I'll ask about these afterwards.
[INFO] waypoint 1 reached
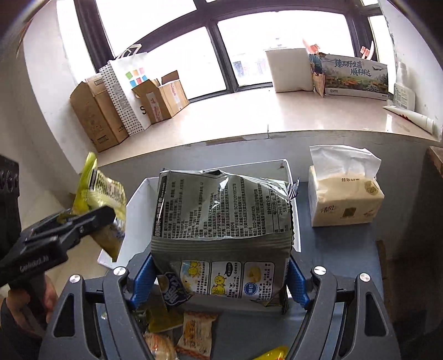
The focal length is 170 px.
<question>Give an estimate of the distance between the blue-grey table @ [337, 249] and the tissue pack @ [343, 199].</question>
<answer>8.8 cm</answer>
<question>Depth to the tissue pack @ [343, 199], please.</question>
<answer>21.4 cm</answer>
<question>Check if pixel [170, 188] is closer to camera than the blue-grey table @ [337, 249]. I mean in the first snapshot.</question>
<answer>Yes</answer>
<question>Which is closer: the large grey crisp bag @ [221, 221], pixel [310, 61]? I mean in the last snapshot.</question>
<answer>The large grey crisp bag @ [221, 221]</answer>
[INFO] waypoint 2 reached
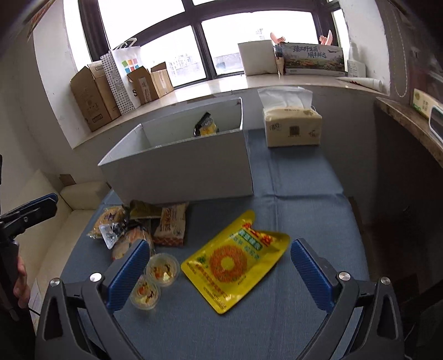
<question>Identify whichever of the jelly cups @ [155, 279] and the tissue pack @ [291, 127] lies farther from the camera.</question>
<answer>The tissue pack</answer>
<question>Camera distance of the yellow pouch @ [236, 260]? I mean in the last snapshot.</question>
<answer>19.6 cm</answer>
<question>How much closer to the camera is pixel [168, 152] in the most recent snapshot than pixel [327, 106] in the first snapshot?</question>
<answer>11.8 cm</answer>
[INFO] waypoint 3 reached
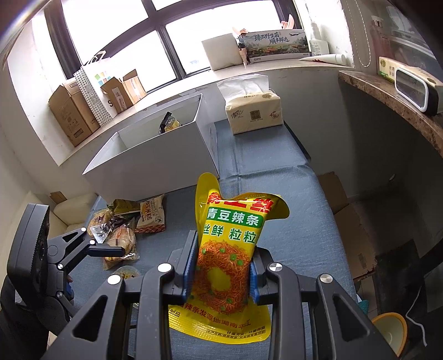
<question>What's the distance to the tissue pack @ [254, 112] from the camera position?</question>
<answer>36.7 cm</answer>
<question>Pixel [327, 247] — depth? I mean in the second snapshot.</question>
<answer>18.4 cm</answer>
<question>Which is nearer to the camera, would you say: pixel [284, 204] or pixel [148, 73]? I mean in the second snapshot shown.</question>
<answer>Pixel [284, 204]</answer>
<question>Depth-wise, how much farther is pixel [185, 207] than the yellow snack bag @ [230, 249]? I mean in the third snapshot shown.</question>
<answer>20.5 cm</answer>
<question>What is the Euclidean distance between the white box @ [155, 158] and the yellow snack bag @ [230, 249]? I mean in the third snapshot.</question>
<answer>23.8 cm</answer>
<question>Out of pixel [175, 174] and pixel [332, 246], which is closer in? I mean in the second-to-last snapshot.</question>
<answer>Pixel [332, 246]</answer>
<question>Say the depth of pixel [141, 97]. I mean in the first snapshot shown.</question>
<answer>63.9 cm</answer>
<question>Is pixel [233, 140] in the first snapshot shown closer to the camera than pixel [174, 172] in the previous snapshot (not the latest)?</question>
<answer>No</answer>
